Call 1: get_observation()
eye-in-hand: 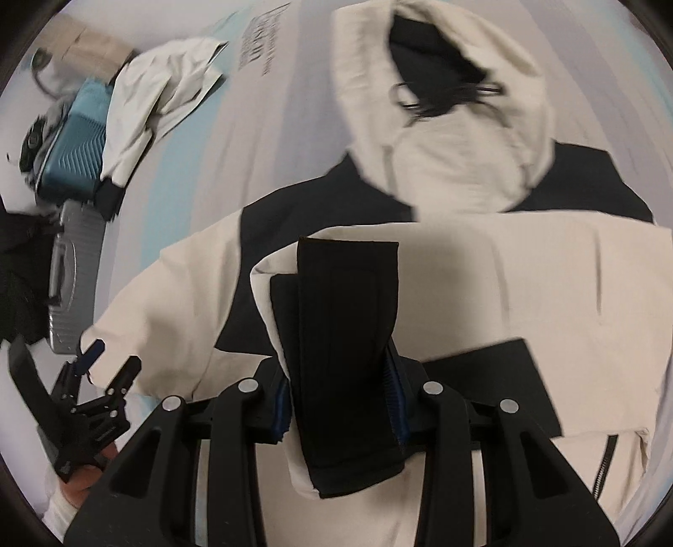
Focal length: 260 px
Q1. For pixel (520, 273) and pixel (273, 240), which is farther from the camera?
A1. Pixel (273, 240)

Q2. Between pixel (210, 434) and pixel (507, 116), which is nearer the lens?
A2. Pixel (210, 434)

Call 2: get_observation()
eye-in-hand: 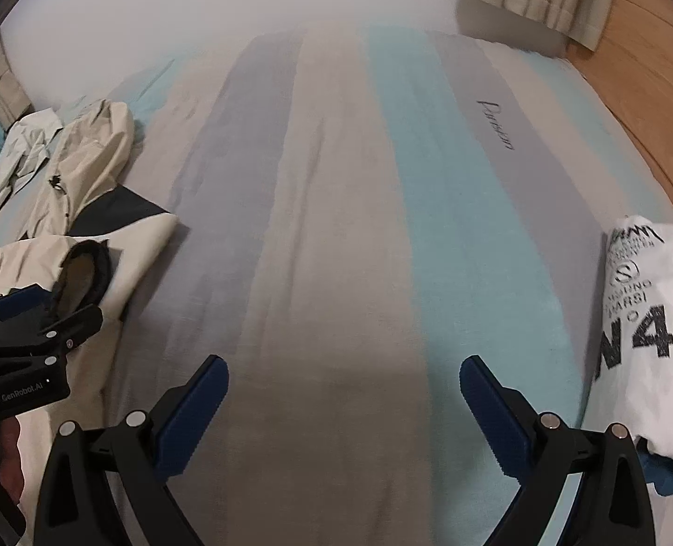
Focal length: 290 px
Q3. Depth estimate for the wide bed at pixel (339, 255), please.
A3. About 24.9 centimetres

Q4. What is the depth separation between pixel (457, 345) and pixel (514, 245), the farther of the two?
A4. About 4.7 centimetres

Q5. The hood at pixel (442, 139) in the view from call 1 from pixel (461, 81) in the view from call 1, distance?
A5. About 9.8 centimetres

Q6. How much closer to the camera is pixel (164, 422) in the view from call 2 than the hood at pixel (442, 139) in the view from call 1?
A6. 11.9 centimetres

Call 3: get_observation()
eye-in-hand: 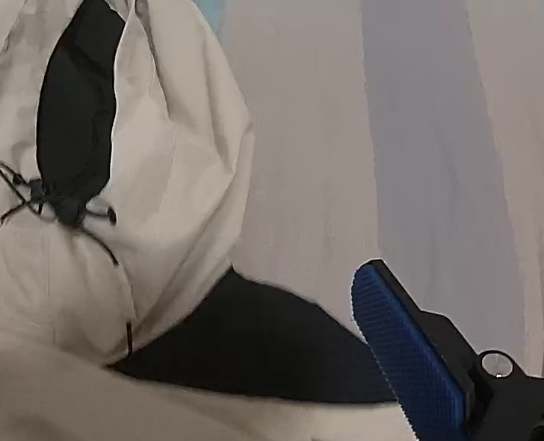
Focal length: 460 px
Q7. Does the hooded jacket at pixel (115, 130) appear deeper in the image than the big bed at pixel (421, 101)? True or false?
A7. False

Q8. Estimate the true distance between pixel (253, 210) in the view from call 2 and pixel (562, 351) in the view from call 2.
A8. About 32.6 centimetres

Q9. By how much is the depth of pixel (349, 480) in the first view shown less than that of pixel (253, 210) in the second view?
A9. 18.9 centimetres

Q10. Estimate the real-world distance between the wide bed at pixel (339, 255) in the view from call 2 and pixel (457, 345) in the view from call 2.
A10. About 12.3 centimetres

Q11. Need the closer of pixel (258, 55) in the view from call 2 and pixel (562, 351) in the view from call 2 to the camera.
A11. Pixel (562, 351) in the view from call 2

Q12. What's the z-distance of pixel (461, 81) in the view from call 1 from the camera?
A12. About 19.3 centimetres

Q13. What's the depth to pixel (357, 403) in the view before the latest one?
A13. About 18.2 centimetres

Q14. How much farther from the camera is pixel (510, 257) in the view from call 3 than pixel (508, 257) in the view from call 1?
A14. 21.2 centimetres

